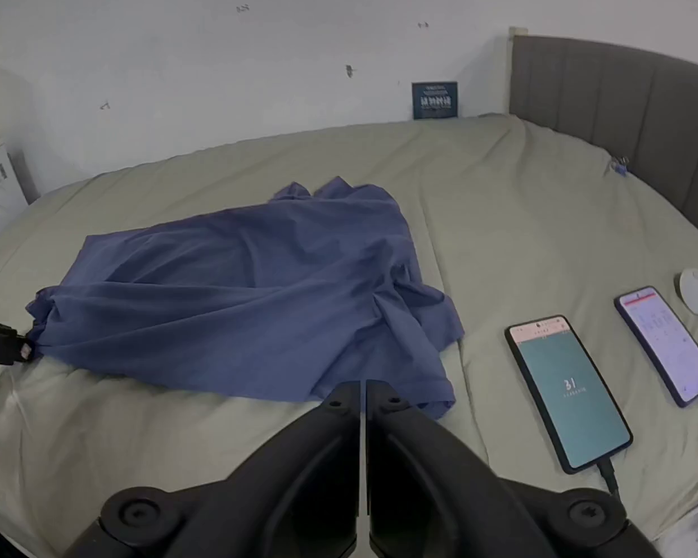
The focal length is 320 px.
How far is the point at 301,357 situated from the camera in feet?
0.97

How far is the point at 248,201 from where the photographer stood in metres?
0.58

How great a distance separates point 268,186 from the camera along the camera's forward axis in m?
0.62

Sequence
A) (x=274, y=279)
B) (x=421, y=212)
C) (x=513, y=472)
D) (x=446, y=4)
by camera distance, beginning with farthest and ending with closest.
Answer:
1. (x=446, y=4)
2. (x=421, y=212)
3. (x=274, y=279)
4. (x=513, y=472)

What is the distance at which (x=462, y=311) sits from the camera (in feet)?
1.09

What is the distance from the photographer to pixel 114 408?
0.27m

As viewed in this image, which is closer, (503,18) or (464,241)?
(464,241)

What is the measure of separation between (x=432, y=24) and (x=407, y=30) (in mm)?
92

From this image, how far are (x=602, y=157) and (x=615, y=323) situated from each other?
1.521 ft

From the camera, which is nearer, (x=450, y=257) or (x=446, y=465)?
(x=446, y=465)

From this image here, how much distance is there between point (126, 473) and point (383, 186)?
0.56 m

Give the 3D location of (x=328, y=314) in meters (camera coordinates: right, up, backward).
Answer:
(-0.021, -0.037, -0.323)

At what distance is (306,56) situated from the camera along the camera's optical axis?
0.89 m

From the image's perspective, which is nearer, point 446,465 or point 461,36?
point 446,465

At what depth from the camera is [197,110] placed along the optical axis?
0.97 metres

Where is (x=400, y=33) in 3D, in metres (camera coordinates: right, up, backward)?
(0.168, 0.820, -0.851)

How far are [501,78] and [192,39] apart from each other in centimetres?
113.8

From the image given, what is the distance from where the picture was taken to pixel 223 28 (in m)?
0.79

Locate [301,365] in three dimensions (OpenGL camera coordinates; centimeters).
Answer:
(-4.5, -8.1, -29.0)

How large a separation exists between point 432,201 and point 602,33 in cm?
129.8

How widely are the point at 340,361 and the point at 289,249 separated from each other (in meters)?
0.18

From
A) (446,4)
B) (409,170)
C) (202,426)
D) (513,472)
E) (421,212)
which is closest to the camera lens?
(513,472)

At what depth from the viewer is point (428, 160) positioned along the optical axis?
0.63m
